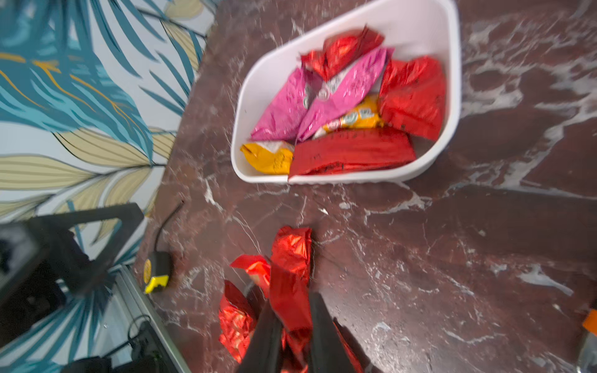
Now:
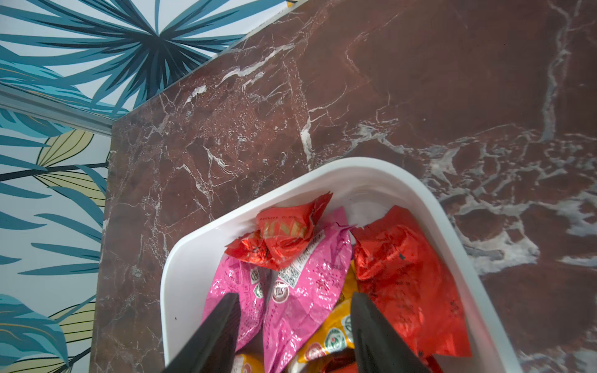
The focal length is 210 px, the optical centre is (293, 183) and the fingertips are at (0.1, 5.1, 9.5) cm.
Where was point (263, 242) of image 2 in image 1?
[324, 54]
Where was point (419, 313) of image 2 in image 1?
[413, 95]
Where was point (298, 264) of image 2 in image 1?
[342, 74]
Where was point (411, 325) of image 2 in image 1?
[405, 101]
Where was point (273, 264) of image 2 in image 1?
[325, 73]
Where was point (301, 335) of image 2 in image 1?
[329, 115]
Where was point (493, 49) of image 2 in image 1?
out of view
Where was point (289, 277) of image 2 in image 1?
[332, 85]
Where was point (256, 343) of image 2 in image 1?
[293, 135]
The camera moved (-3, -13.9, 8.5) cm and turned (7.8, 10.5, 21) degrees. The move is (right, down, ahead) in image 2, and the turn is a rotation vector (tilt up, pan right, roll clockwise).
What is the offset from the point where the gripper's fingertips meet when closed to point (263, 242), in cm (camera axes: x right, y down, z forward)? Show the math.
Same point in image 1: (324, 54)
Lens distortion: small, but non-square pixels can throw off triangulation
Depth ≈ 16.0 cm
Right of the camera ≈ -2.2 cm
Down from the camera ≈ 4.2 cm
From the fingertips = (right, down, depth) − fingertips = (-2.2, 4.2, 16.0) − (0.1, 5.1, 9.5) = (-2.3, -0.9, 6.5) cm
Would closing now pinch that exact spot? no
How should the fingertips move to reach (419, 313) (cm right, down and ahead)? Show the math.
Same point in image 1: (413, 95)
Lens distortion: small
Without the rotation = (413, 95) rotated by (-7.8, -10.5, -21) degrees = (333, 105)
Shift in y = 105 − 313 = -208 px
Pixels from centre = 105 − 183 = -78 px
Depth = (focal length × move down − pixels from centre × move ahead) ÷ shift = (210 × (-13.9) − (-78) × 8.5) ÷ (-208) = (-2919 − (-663)) ÷ (-208) = -2256 ÷ (-208) = 10.8 cm
Right of the camera ≈ 6.5 cm
Down from the camera ≈ 6.2 cm
From the fingertips = (right, down, depth) − fingertips = (6.5, 6.2, 10.8) − (0.1, 5.1, 9.5) = (6.4, 1.1, 1.3) cm
Would closing now pinch that exact spot? no
